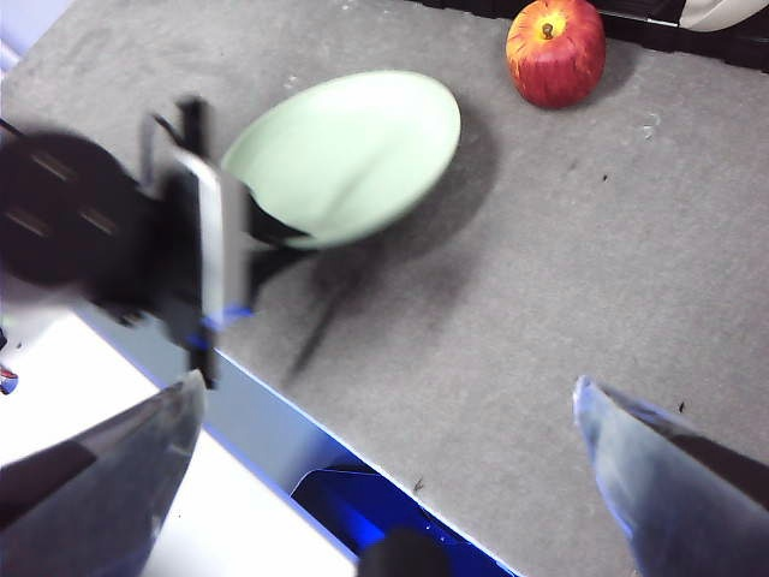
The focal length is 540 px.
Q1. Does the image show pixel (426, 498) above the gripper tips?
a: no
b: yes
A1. a

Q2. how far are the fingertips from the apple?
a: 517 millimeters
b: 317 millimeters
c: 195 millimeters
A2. b

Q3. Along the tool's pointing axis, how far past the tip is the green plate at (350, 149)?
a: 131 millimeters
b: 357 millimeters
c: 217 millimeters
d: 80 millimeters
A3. b

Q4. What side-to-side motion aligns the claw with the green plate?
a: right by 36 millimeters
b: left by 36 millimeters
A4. b

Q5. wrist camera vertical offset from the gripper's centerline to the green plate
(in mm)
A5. Up by 15 millimeters.

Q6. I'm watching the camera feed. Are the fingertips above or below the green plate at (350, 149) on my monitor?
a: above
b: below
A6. b

